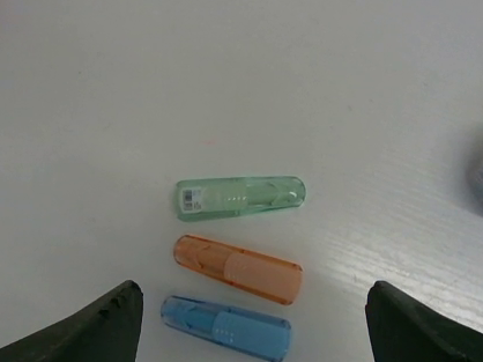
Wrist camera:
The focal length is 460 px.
Moving straight along its axis, the tool tip reaches the level of the orange capsule at pixel 273,279 after 0.080 meters.
To bring the tool in line with the orange capsule at pixel 273,279, nudge it right.
